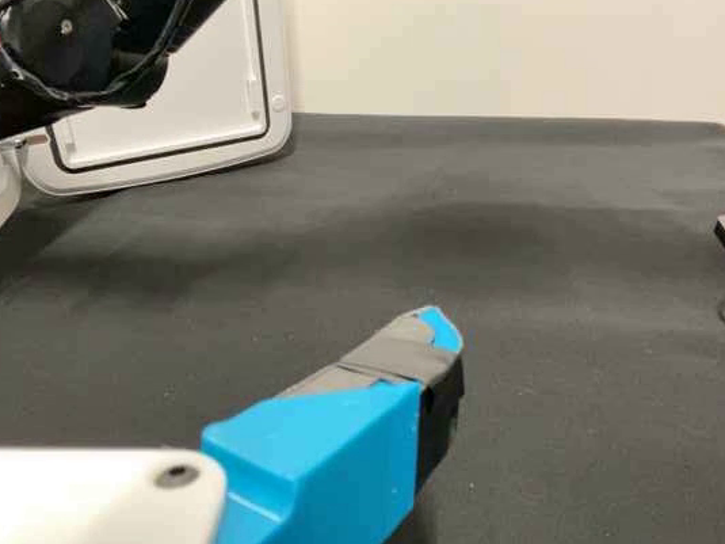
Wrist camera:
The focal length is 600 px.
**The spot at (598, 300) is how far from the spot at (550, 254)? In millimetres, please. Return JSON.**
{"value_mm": 66}

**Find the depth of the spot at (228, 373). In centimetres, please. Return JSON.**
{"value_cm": 33}

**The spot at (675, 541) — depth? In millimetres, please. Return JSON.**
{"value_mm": 239}

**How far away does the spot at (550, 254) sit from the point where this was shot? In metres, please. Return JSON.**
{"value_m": 0.45}

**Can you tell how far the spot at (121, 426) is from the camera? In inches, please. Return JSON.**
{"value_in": 12}

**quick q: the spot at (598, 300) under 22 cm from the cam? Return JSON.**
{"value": false}

